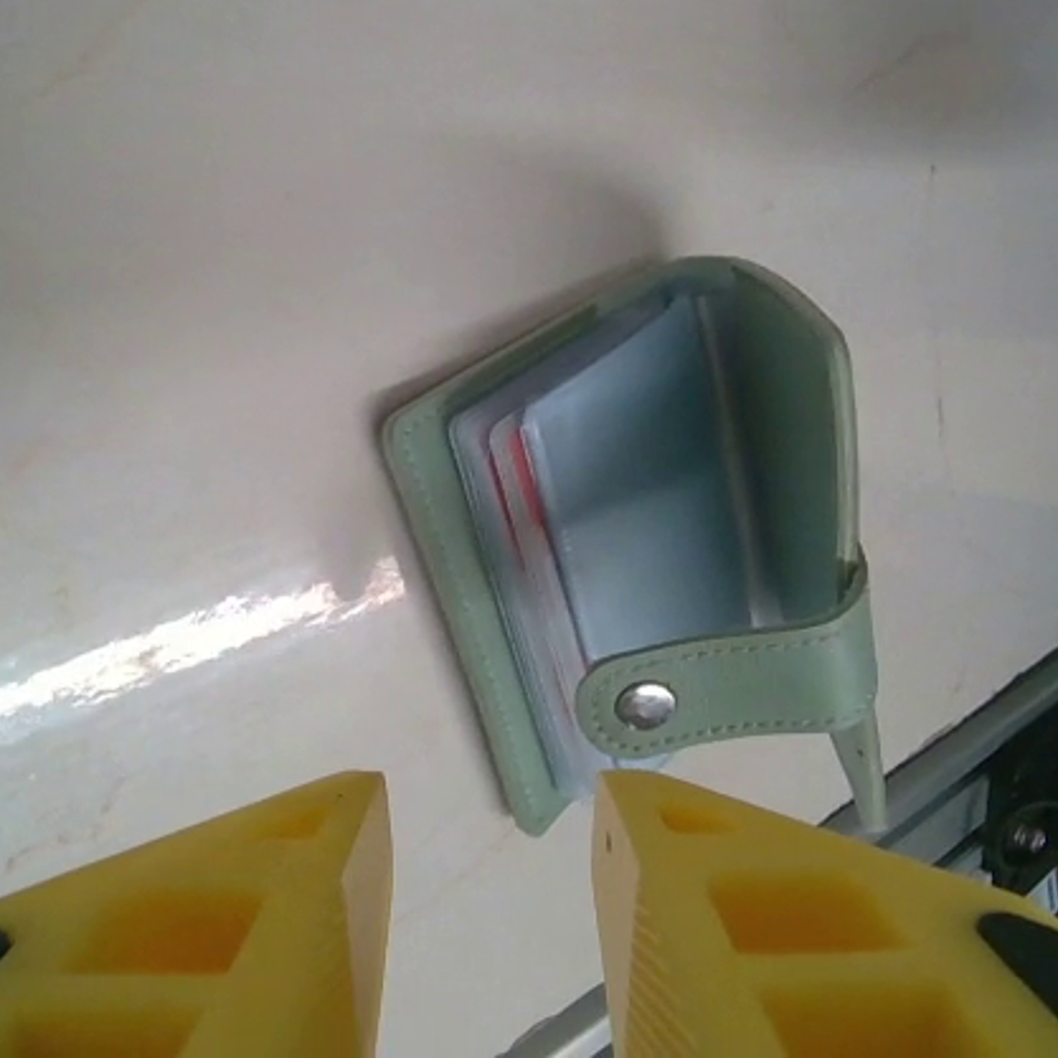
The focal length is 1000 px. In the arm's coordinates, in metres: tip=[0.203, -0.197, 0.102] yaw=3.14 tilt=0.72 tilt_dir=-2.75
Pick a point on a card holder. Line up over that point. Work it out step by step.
Card holder: pixel (673, 417)
Where the gripper would land: (148, 585)
Gap right in the picture: about 0.106 m
Gap up in the picture: about 0.017 m
Picture right, in the arm's axes = (cos(yaw), sin(yaw)) = (cos(3.14), sin(3.14)) = (-1.000, 0.002)
Picture up, in the arm's axes = (-sin(yaw), cos(yaw)) = (-0.002, -1.000)
Move = gap right * picture right + gap up * picture up = 0.106 * (-1.000, 0.002) + 0.017 * (-0.002, -1.000) = (-0.106, -0.017) m
Target = tip + move = (0.203, -0.197) + (-0.106, -0.017) = (0.097, -0.214) m
Distance to move = sqrt((-0.106)^2 + (-0.017)^2) = 0.107 m
Lined up already (within 0.02 m)? 0.107 >= 0.02, so no
